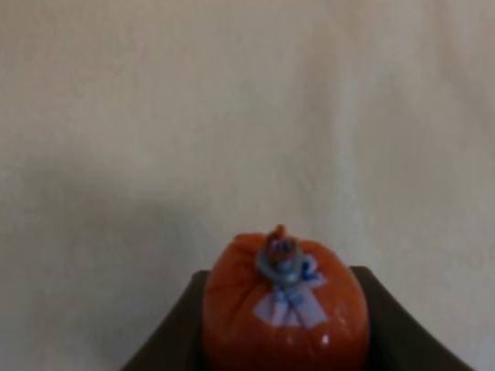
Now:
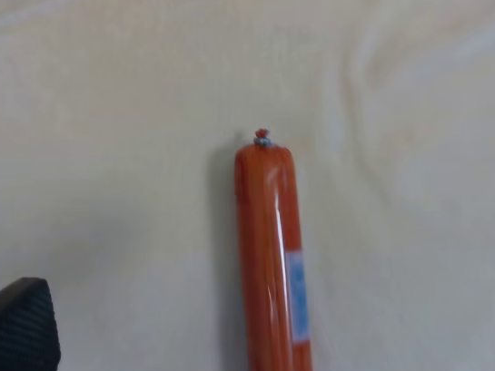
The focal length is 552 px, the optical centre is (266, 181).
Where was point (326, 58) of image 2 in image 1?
out of view
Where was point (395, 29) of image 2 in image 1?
out of view
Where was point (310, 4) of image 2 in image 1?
out of view
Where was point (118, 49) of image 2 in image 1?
out of view
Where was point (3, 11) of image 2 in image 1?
out of view
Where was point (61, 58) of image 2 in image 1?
out of view
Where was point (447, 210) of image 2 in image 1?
out of view
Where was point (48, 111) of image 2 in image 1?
out of view
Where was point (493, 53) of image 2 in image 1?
out of view
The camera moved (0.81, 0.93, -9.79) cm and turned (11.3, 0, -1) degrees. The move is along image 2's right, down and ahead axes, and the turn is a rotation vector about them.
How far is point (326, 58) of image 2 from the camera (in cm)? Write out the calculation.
In image 1: out of view, so can't triangulate
Depth by eye ≈ 27.0 cm
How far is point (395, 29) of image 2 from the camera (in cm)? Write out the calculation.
In image 1: out of view, so can't triangulate
Depth by eye ≈ 27.2 cm
